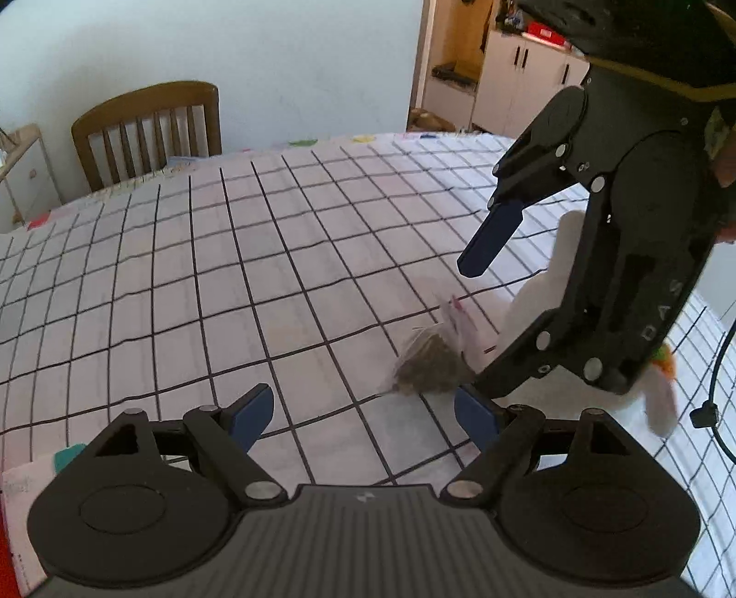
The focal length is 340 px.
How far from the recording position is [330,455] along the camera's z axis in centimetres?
16.8

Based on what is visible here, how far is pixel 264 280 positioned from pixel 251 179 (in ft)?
0.523

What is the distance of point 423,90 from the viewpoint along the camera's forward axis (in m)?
2.549

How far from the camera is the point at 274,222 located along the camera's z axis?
296 mm

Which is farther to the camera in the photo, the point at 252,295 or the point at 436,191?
the point at 436,191

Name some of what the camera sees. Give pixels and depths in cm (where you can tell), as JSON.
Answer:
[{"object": "white soft toy", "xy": [528, 303]}, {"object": "dark tea bag", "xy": [430, 368], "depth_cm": 19.1}, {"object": "wooden chair", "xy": [147, 131], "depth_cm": 73.7}]

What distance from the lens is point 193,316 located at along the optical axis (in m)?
0.220

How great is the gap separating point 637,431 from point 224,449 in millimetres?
259

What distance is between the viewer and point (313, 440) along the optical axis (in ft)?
0.567

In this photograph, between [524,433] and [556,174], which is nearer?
[524,433]

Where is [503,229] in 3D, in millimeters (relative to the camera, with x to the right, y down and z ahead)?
(82, -45, 188)

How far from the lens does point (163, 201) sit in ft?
1.017

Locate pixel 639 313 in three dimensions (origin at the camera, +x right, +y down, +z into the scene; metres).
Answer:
(0.080, 0.002, 0.077)

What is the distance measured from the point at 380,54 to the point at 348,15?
194 mm

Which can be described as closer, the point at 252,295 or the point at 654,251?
the point at 654,251

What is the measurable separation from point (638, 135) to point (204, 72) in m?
1.060

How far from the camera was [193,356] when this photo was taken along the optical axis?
0.200 m

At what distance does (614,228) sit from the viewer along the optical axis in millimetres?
93
